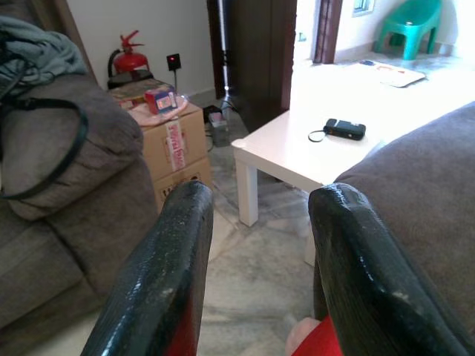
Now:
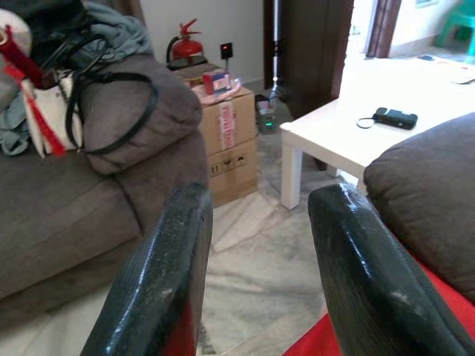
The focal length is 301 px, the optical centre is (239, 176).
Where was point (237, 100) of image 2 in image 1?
[185, 118]
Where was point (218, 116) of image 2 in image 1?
[165, 136]
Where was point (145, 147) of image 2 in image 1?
[78, 185]
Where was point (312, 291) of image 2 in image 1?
[278, 314]
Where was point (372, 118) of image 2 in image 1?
[322, 130]
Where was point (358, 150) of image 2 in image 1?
[312, 165]
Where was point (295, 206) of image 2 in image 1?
[254, 223]
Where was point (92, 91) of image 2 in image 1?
[11, 121]
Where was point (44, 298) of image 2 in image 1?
out of view
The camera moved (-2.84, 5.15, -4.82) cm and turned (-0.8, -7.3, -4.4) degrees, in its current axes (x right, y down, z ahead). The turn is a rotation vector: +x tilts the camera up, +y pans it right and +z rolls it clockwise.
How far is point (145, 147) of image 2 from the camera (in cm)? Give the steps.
Same point in image 1: (78, 185)
Lens distortion: small
Without the rotation = (78, 185) rotated by (0.8, 7.3, 4.4) degrees = (124, 170)
Disparity in y = 170 - 147 = 23 px
Pixels from centre = 170 - 176 = -6 px
Depth = (focal length * move down - pixels from centre * move ahead) / disparity = (301 * 5.15 - (-6) * (-4.82)) / 23 = (1550.15 - 28.92) / 23 = 1521.23 / 23 = 66.1 cm
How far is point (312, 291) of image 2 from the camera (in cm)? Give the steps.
Same point in image 1: (278, 314)
Lens distortion: small
Without the rotation = (278, 314) rotated by (0.8, 7.3, 4.4) degrees = (307, 316)
Disparity in y = 316 - 291 = 25 px
Pixels from centre = 316 - 176 = 140 px
Depth = (focal length * move down - pixels from centre * move ahead) / disparity = (301 * 5.15 - 140 * (-4.82)) / 25 = (1550.15 - (-674.8)) / 25 = 2224.95 / 25 = 89.0 cm
